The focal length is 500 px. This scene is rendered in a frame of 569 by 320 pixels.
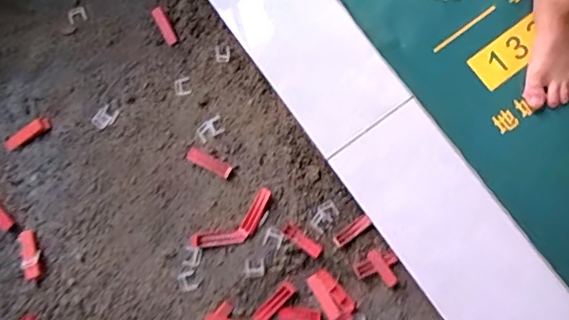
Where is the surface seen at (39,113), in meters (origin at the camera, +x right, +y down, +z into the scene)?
(-0.448, -0.088, 0.969)

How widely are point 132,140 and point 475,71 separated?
0.627 meters

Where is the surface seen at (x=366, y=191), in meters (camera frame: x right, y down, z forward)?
(0.136, 0.052, 0.816)

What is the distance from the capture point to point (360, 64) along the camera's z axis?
2.781 ft

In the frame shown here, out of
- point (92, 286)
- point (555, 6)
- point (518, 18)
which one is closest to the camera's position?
point (555, 6)

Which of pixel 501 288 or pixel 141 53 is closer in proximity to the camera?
pixel 501 288

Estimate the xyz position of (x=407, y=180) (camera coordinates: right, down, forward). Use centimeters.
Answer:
(20.4, 3.4, 81.1)

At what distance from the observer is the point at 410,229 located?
2.632ft

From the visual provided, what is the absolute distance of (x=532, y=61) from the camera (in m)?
0.785

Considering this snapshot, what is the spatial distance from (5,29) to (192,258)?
1.833 feet

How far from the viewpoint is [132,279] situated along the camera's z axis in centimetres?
92.3

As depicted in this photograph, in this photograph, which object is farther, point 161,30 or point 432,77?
point 161,30

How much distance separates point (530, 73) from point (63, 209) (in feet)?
2.783

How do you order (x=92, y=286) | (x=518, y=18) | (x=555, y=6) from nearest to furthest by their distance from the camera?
(x=555, y=6) → (x=518, y=18) → (x=92, y=286)

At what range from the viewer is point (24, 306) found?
94.4 centimetres

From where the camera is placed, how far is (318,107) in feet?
2.748

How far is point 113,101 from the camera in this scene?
0.956m

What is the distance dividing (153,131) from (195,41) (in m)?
0.182

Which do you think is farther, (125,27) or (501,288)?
(125,27)

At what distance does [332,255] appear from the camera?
0.879 meters

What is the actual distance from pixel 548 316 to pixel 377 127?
408 millimetres

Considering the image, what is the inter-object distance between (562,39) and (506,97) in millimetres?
128

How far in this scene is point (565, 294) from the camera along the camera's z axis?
2.536 feet
